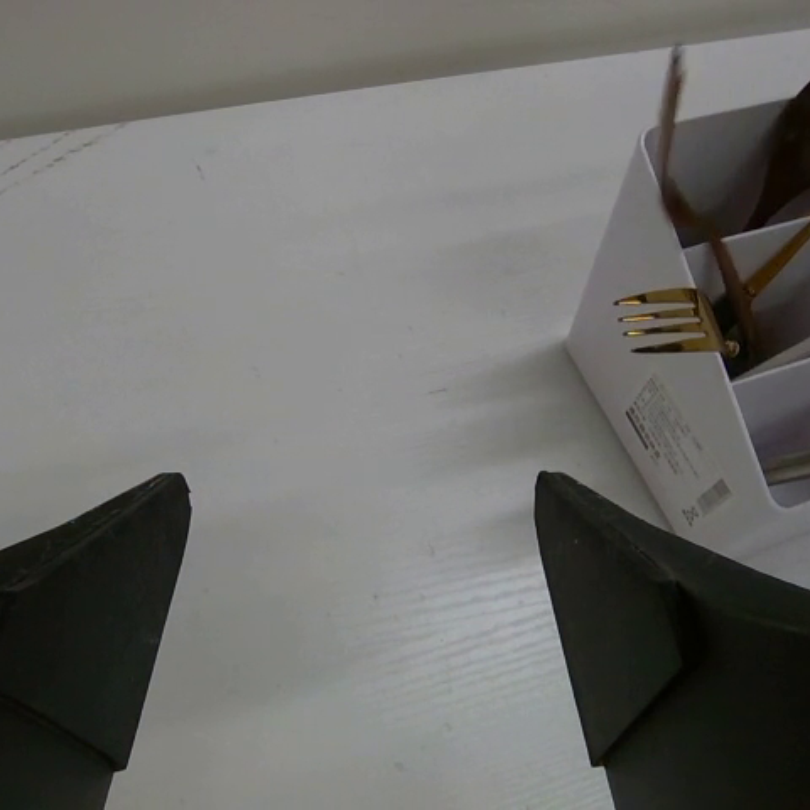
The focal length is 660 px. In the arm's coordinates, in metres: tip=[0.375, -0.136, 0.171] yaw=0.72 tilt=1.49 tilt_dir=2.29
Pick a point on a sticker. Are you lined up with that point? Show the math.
Sticker: at (691, 476)
Going straight down, the gripper lands at: (363, 661)
Error right in the image ≈ 0.142 m
Error up in the image ≈ 0.067 m
Image right, in the arm's axes = (cos(yaw), sin(yaw)) = (cos(0.72), sin(0.72)) = (0.752, 0.659)
Image up, in the arm's axes = (-sin(yaw), cos(yaw)) = (-0.659, 0.752)
Move = error right · image right + error up · image up = 0.142 · (0.752, 0.659) + 0.067 · (-0.659, 0.752) = (0.063, 0.144) m
Goal = tip + move = (0.375, -0.136) + (0.063, 0.144) = (0.438, 0.008) m
Distance to move = √(0.063² + 0.144²) = 0.157 m
Lined up (within 0.02 m)? 0.157 ≥ 0.02, so no
